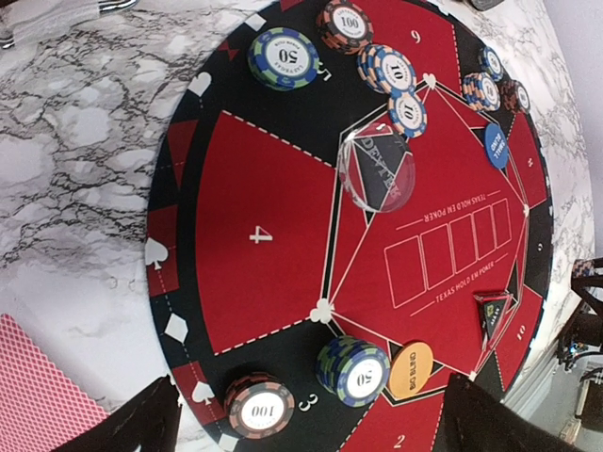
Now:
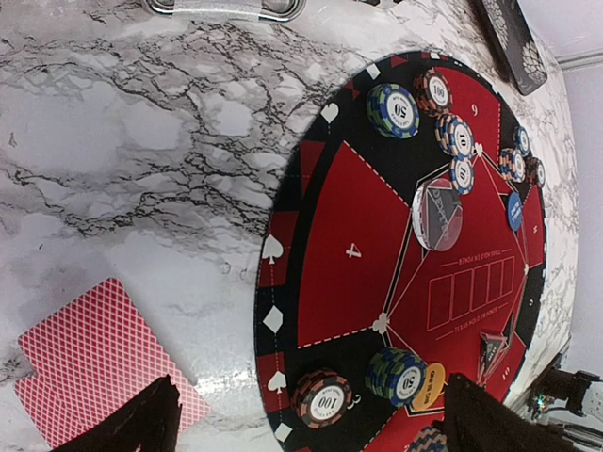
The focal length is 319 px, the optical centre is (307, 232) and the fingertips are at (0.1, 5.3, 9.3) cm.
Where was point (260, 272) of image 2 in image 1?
[148, 280]
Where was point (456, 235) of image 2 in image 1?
[410, 188]
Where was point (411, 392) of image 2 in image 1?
[372, 387]
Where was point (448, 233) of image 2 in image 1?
[397, 187]
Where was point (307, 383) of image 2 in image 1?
[232, 393]
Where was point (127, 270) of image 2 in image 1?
[23, 302]
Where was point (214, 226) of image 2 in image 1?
[90, 242]
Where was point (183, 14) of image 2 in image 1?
[25, 41]
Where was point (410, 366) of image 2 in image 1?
[361, 360]
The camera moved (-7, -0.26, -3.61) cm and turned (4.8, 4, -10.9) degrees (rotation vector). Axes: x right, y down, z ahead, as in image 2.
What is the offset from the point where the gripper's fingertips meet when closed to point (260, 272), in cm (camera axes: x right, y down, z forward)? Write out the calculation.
Same point in image 1: (148, 280)
Lens distortion: too large to triangulate
Estimated depth ≈ 17.6 cm
Right of the camera = (x - centre x) * depth / focal length = (260 - 307) * 17.6 / 319 = -2.6 cm
Down from the camera = (y - centre y) * depth / focal length = (272 - 232) * 17.6 / 319 = 2.2 cm
From the fingertips = (right, down, depth) - fingertips = (-2.6, 2.2, 17.6) - (0.1, 5.3, 9.3) = (-2.7, -3.1, 8.3) cm
Would closing now pinch that exact spot? no
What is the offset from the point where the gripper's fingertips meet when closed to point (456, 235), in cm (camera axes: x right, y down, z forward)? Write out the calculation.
Same point in image 1: (410, 188)
Lens distortion: too large to triangulate
Estimated depth ≈ 25.7 cm
Right of the camera ≈ 13.0 cm
Down from the camera ≈ 0.3 cm
From the fingertips = (right, down, depth) - fingertips = (13.0, 0.3, 25.7) - (0.1, 5.3, 9.3) = (12.9, -5.0, 16.4) cm
Would closing now pinch that exact spot? no
